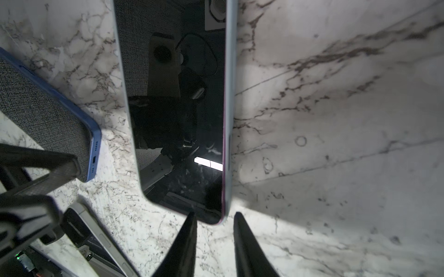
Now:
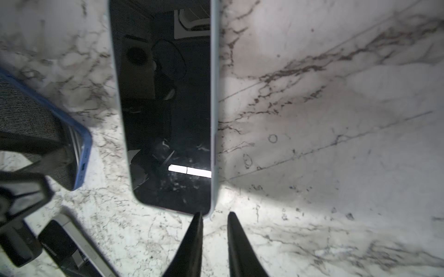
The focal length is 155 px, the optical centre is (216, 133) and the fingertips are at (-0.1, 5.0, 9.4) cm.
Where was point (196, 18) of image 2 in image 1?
out of view
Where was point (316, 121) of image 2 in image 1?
[362, 121]
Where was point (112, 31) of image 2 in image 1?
[116, 14]
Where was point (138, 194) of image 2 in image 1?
[146, 193]
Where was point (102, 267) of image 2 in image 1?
[116, 256]
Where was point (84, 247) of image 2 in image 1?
[98, 236]
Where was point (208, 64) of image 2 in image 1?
[224, 49]
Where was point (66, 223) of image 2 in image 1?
[82, 211]
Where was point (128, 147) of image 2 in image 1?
[135, 144]
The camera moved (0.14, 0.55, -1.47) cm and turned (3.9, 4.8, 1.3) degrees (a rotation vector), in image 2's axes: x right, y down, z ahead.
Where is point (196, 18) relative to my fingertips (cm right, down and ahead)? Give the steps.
Match in image 1: out of view, so can't triangulate
Depth ≈ 8.7 cm
Right of the camera ≈ -1.1 cm
Down from the camera ≈ -6.1 cm
Offset = (right, down, depth) - fingertips = (-1.1, -6.1, 8.7) - (-0.1, 5.0, 9.4) = (-1.0, -11.1, -0.7) cm
Would closing now pinch that exact spot? no
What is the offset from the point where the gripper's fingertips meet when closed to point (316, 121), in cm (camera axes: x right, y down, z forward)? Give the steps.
Match in image 1: (362, 121)
Lens distortion: small
Without the rotation = (362, 121) rotated by (-3.9, -4.8, -1.3) degrees = (339, 129)
Disparity in x = 339 - 316 = 23 px
Pixels from centre = 339 - 216 = 123 px
Depth = (focal length · move right - pixels from centre · move ahead) / disparity = (155 · 0.14 - 123 · (-1.47)) / 23 = (21.7 - (-180.81)) / 23 = 202.51 / 23 = 8.8 cm
Right of the camera = (x - centre x) · depth / focal length = (316 - 216) · 8.8 / 155 = 5.7 cm
Down from the camera = (y - centre y) · depth / focal length = (121 - 133) · 8.8 / 155 = -0.7 cm
Offset = (right, down, depth) - fingertips = (5.7, -0.7, 8.8) - (-0.1, 5.0, 9.4) = (5.8, -5.7, -0.6) cm
Would closing now pinch that exact spot? no
